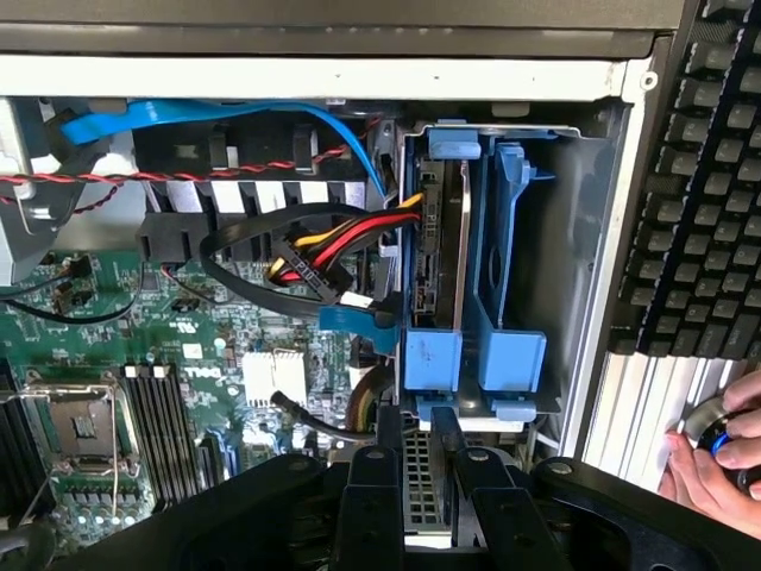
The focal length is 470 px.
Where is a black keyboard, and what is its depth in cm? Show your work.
Pixel: (691, 288)
Edge pixels: (685, 54), (685, 356)
Size in pixels = 356 − 54 = 302 px
Real size ≈ 19.7 cm
Distance from the camera = focal length × real size ÷ size in pixels = 470 × 19.7 ÷ 302 = 30.7 cm
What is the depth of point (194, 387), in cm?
35.7
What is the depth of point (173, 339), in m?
0.341
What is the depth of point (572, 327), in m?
0.185
